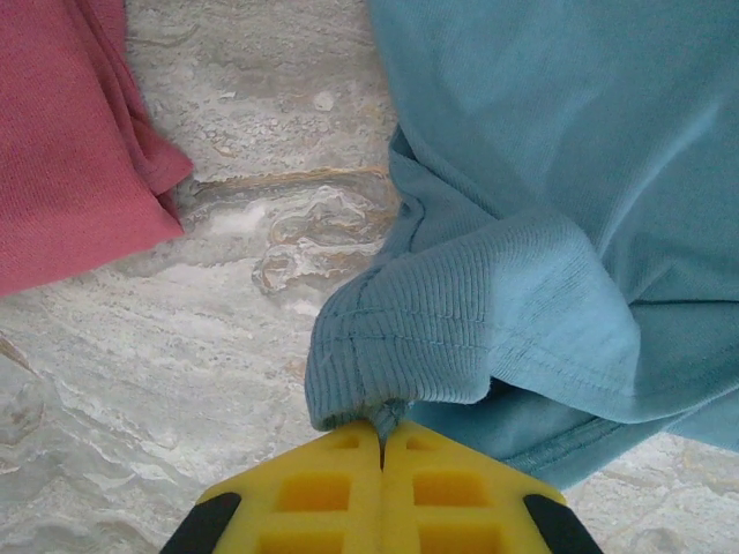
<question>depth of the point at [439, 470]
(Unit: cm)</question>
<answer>7.0</answer>
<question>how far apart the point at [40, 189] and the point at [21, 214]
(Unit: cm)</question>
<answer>1.5</answer>
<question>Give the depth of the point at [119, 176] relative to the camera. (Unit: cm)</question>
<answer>21.1</answer>
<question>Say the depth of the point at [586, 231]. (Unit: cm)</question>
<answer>22.7</answer>
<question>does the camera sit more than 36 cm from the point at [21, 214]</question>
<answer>Nope</answer>
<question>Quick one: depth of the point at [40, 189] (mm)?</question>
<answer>210</answer>
